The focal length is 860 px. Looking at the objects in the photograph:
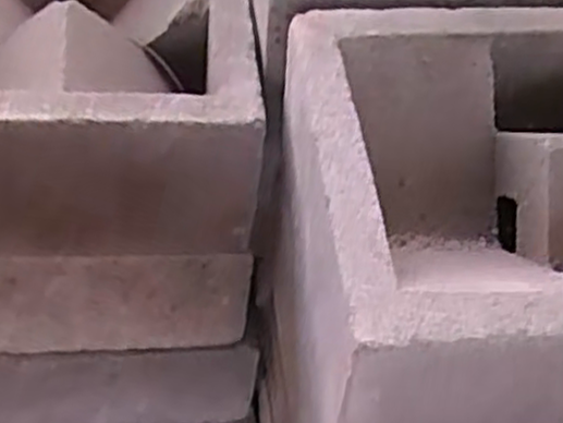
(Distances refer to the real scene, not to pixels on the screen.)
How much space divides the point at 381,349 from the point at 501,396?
6.2cm

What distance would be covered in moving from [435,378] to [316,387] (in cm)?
12.1

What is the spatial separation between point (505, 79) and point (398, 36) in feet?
0.23

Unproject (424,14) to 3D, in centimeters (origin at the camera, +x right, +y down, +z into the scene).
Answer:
(7.1, -9.7, 43.4)

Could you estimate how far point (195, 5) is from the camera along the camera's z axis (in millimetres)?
497

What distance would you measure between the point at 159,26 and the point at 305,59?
0.14m

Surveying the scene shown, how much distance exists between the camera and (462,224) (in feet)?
1.37

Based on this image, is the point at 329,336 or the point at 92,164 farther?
the point at 92,164

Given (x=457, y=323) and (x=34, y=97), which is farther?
(x=34, y=97)

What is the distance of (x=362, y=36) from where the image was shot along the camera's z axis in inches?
16.46

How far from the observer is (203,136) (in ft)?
1.41

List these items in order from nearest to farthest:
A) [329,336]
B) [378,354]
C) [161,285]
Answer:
[378,354] < [329,336] < [161,285]

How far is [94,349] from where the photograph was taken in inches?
21.84

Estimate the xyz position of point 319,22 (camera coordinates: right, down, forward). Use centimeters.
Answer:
(1.9, -9.1, 42.1)

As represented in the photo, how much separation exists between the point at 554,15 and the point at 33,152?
27.1 centimetres

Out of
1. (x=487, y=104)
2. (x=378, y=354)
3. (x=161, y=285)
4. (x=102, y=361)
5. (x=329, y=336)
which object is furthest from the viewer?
(x=102, y=361)

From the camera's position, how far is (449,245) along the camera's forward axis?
415 millimetres

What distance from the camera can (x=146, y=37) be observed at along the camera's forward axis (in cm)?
51.1

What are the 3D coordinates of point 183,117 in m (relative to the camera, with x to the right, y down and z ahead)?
(-0.048, -0.046, 0.425)

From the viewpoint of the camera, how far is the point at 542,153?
0.38 meters

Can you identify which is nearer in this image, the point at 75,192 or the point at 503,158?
the point at 503,158

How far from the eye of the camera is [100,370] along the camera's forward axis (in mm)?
567

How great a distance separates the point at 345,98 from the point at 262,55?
97 mm
